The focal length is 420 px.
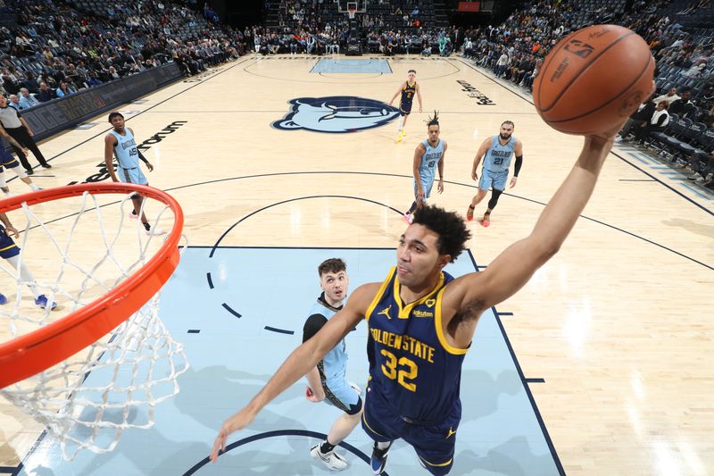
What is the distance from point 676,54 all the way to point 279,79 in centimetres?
1423

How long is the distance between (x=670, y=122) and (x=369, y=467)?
10385mm

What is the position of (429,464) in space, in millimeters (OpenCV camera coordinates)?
(417, 1299, 2404)

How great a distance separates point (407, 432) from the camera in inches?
89.0

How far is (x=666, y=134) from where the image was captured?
952cm

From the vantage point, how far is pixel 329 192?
738 cm

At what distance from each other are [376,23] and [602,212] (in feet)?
85.2

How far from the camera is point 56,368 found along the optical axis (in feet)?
7.13

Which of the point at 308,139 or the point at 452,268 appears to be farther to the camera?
the point at 308,139

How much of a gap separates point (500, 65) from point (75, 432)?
20041 mm

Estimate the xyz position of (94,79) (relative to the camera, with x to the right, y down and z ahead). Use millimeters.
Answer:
(-8558, -5173, 13664)

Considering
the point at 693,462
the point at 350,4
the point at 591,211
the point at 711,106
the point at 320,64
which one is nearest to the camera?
the point at 693,462

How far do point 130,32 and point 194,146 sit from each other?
15.1 metres

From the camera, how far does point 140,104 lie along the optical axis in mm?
13461

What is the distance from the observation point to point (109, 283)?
4922mm

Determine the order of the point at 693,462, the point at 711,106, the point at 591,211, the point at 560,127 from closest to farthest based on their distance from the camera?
the point at 560,127, the point at 693,462, the point at 591,211, the point at 711,106

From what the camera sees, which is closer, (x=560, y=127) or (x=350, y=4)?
(x=560, y=127)

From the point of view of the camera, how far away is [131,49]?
1808 centimetres

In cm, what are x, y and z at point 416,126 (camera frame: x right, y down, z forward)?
(160, -301, 1130)

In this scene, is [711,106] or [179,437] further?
[711,106]

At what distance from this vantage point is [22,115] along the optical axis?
372 inches

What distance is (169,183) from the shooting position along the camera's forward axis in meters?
7.67

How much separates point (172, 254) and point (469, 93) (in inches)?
596
